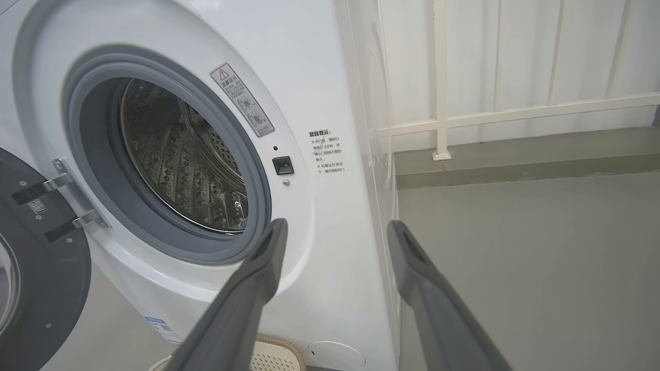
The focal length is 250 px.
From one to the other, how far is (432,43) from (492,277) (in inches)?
30.82

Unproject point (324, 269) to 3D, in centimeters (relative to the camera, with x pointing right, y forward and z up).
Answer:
(-0.6, 34.0, -10.9)

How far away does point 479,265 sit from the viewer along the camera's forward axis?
0.65m

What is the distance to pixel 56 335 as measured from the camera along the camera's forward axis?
1.322 ft

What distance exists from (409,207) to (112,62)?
891mm

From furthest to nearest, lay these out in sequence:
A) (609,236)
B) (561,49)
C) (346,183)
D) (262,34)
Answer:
(561,49) > (609,236) > (346,183) > (262,34)

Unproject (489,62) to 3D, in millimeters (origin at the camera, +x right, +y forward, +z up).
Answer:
(569, 874, 445)

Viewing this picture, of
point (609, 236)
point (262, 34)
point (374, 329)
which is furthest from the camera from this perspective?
point (609, 236)

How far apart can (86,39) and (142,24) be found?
0.287ft

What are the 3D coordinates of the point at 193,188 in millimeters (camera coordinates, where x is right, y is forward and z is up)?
(-352, 656, -3)

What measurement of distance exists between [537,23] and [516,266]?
77.7cm

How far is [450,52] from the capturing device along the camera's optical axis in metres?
0.89

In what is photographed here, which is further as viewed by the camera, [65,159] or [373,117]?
[65,159]

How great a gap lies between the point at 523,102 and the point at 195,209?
1143 millimetres

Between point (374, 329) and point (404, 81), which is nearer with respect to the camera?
point (374, 329)

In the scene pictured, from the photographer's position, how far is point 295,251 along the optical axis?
35.9 centimetres

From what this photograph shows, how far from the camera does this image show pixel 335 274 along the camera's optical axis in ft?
1.11

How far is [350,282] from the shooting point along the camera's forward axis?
34.1 cm

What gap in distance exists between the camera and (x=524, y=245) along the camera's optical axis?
2.193 ft

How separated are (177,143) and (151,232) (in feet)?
1.00

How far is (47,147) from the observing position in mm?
375

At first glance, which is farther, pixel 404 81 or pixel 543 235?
pixel 404 81

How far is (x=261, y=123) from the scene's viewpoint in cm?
27.3
